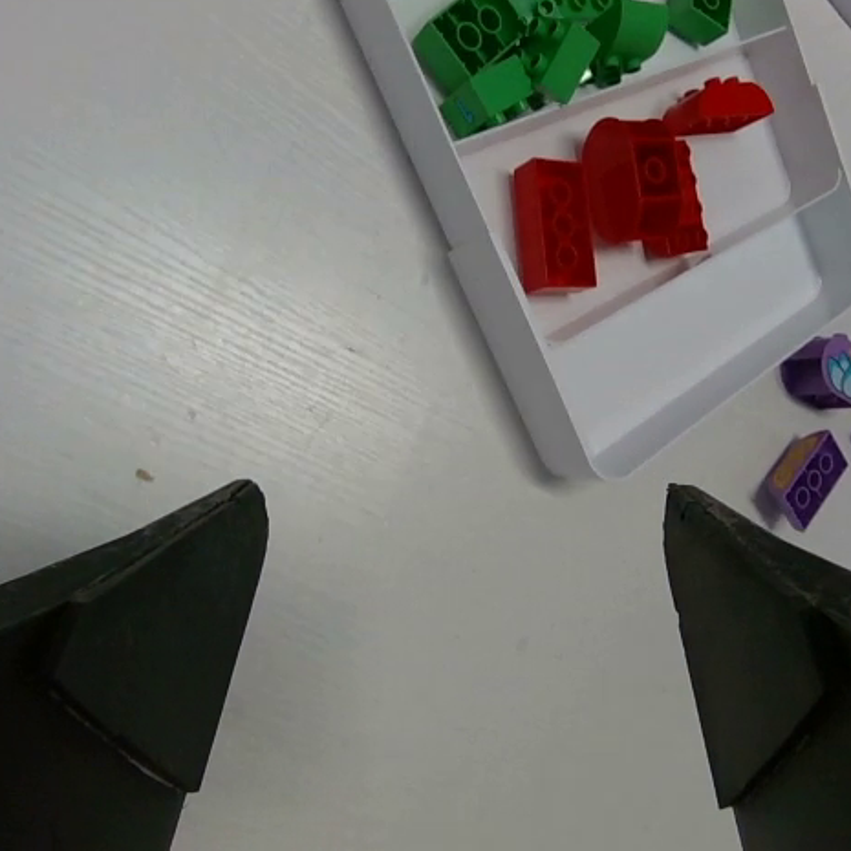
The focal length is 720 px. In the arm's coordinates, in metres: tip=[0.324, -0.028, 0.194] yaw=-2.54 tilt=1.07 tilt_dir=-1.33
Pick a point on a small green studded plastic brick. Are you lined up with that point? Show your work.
Small green studded plastic brick: pixel (491, 99)
Spot straight below the gripper: (246, 488)
Gap right in the picture ~ 0.094 m
Gap up in the picture ~ 0.178 m
Picture right, in the arm's axes = (cos(yaw), sin(yaw)) = (cos(-2.54), sin(-2.54)) = (-0.824, -0.566)
Picture up, in the arm's axes = (-sin(yaw), cos(yaw)) = (0.566, -0.824)
Move = gap right * picture right + gap up * picture up = 0.094 * (-0.824, -0.566) + 0.178 * (0.566, -0.824) = (0.023, -0.200) m
New position = tip + move = (0.324, -0.028) + (0.023, -0.200) = (0.347, -0.228) m
Distance to move = sqrt(0.023**2 + (-0.200)**2) = 0.201 m
Lined up (within 0.02 m)? 0.201 >= 0.02, so no
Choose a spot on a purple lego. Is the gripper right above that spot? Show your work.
Purple lego: pixel (813, 465)
Spot straight below the gripper: (246, 488)
Gap right in the picture ~ 0.345 m
Gap up in the picture ~ 0.012 m
Picture right, in the arm's axes = (cos(yaw), sin(yaw)) = (cos(-2.54), sin(-2.54)) = (-0.824, -0.566)
Picture up, in the arm's axes = (-sin(yaw), cos(yaw)) = (0.566, -0.824)
Move = gap right * picture right + gap up * picture up = 0.345 * (-0.824, -0.566) + 0.012 * (0.566, -0.824) = (-0.277, -0.205) m
New position = tip + move = (0.324, -0.028) + (-0.277, -0.205) = (0.047, -0.233) m
Distance to move = sqrt((-0.277)**2 + (-0.205)**2) = 0.345 m
Lined up (within 0.02 m)? 0.345 >= 0.02, so no
